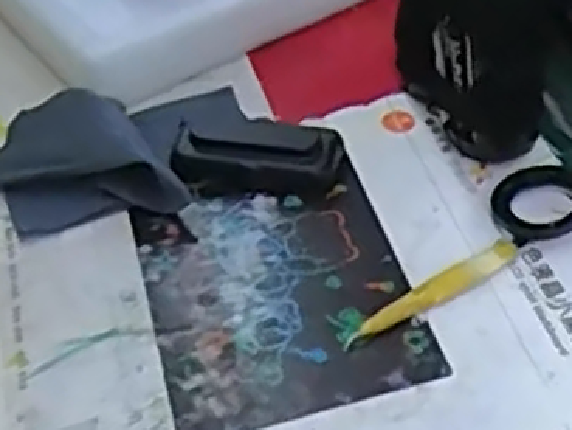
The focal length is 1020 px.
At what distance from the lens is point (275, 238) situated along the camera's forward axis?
625mm

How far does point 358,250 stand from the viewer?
608mm

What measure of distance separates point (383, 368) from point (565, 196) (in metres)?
0.164

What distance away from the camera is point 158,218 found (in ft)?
2.104

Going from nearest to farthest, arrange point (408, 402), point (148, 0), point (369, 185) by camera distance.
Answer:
1. point (408, 402)
2. point (369, 185)
3. point (148, 0)

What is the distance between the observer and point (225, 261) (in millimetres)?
618

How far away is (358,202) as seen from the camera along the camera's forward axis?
645 mm

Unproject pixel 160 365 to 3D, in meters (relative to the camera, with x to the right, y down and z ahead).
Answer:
(-0.067, 0.081, 0.567)

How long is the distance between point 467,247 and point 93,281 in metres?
0.220

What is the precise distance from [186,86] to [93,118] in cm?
9.2

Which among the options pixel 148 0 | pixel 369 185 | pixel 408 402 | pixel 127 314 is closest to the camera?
pixel 408 402

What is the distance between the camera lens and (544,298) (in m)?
0.572

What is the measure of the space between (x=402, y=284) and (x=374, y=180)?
9.3 centimetres

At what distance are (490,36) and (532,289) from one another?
0.492 ft

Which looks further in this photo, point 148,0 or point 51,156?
point 148,0

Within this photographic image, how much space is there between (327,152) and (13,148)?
0.213 meters

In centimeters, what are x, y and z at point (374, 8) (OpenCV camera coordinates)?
(7.0, -16.4, 80.2)

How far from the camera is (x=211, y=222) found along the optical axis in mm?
639

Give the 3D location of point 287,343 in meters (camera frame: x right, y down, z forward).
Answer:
(0.001, 0.070, 0.567)

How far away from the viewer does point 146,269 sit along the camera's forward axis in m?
0.614

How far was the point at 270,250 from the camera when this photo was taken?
617 millimetres

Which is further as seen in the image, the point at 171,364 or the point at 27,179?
the point at 27,179

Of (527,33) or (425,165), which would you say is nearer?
(527,33)
